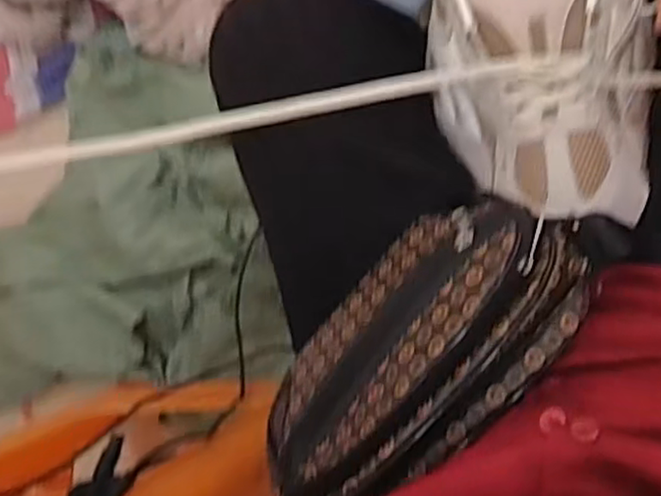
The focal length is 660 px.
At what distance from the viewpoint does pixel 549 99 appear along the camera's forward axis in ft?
1.46

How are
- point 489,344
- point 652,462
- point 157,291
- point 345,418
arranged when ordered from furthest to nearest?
point 157,291 → point 345,418 → point 489,344 → point 652,462

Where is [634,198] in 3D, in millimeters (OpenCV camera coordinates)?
(214, -35, 437)

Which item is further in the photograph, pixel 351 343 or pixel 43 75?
pixel 43 75

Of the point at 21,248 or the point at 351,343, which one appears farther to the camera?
the point at 21,248

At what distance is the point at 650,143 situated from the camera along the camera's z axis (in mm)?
463

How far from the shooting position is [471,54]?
1.502ft

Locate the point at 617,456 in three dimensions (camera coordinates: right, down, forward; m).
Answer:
(0.118, 0.086, 0.257)

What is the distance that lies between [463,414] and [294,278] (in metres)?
0.22

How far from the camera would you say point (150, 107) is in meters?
0.99

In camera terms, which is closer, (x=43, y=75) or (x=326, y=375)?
(x=326, y=375)

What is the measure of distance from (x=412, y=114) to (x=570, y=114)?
0.12 meters

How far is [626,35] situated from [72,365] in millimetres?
886

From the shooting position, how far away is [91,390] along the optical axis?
102.2cm

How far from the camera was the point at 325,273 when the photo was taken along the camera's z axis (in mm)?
515

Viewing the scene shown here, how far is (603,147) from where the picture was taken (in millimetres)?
437

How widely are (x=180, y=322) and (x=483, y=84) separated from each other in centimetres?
64.9

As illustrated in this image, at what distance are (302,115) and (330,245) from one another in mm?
99

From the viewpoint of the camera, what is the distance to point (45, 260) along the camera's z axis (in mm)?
1048

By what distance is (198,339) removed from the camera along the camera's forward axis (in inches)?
38.39

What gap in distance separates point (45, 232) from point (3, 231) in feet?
0.36

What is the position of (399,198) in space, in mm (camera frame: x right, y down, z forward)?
(52, -36, 486)

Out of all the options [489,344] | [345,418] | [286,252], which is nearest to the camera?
[489,344]
